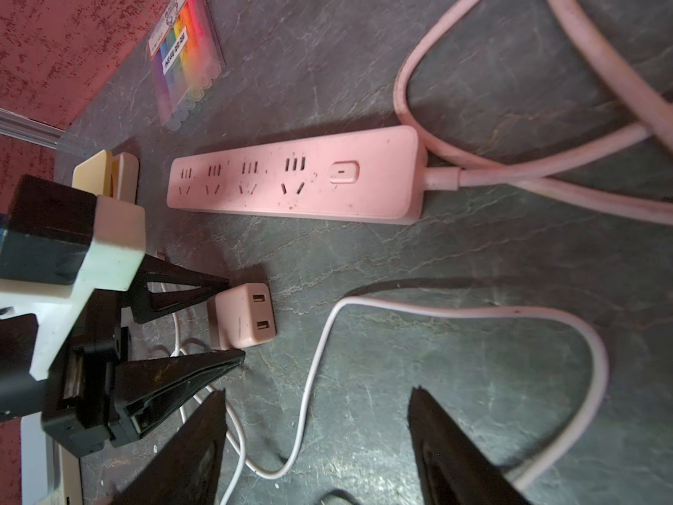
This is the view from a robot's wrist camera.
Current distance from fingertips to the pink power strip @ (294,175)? 12 cm
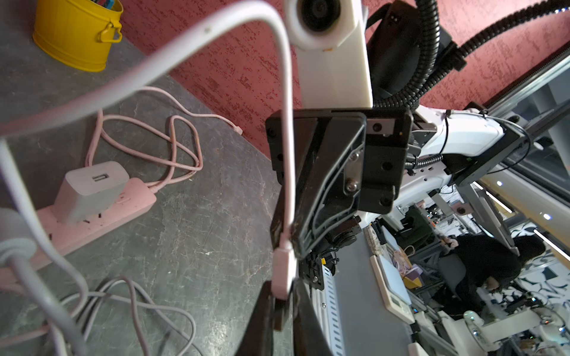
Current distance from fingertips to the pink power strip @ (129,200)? 26 cm
